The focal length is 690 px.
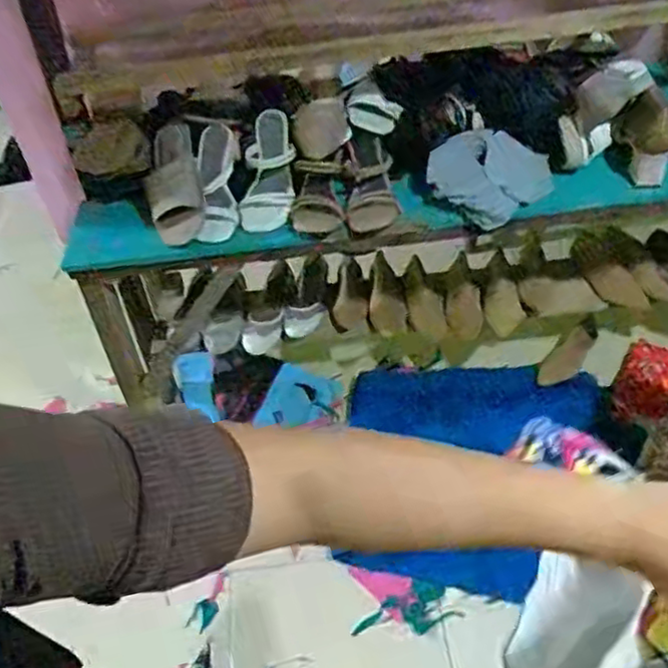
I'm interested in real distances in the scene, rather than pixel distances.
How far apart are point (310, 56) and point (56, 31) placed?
0.421 metres

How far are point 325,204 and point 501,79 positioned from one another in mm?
382

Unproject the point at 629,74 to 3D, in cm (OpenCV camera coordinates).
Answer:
(48.9, -43.0, 114.5)

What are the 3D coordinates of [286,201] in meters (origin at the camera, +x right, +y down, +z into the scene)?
(-0.083, -0.231, 1.198)

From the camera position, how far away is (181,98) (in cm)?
135.5

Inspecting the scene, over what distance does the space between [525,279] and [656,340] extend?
1.234 ft

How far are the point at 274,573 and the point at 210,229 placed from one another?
27.13 inches

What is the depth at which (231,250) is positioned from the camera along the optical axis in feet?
3.805

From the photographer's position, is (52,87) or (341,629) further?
(341,629)

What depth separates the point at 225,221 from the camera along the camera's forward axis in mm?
1165

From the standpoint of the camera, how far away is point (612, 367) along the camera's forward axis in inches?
65.36

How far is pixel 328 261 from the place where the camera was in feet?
5.233

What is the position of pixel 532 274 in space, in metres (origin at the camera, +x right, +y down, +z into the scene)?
(0.449, -0.135, 1.563)

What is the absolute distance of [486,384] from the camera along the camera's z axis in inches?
66.53

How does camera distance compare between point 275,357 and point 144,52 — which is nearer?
point 144,52

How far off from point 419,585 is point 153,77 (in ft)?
3.610

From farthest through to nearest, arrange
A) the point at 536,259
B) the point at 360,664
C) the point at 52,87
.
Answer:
the point at 536,259
the point at 360,664
the point at 52,87

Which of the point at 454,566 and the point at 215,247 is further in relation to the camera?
the point at 454,566

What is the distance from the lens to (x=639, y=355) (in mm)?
1639

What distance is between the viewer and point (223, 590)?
134.8 centimetres

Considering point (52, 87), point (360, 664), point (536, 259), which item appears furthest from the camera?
point (536, 259)

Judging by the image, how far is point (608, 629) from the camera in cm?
62.9

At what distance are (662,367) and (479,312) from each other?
17.63 inches
